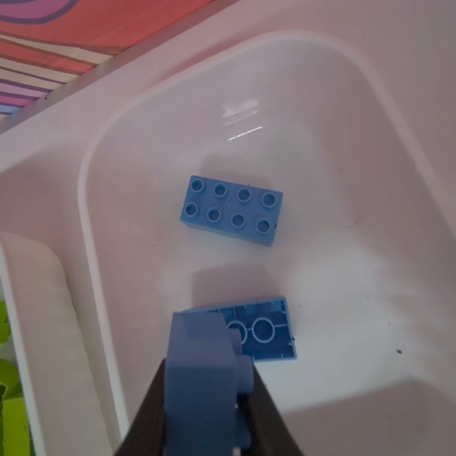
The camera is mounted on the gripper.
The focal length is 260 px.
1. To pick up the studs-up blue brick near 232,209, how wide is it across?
3.2 cm
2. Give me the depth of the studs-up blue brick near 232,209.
16.8 cm
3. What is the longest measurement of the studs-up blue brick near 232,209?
6.3 cm
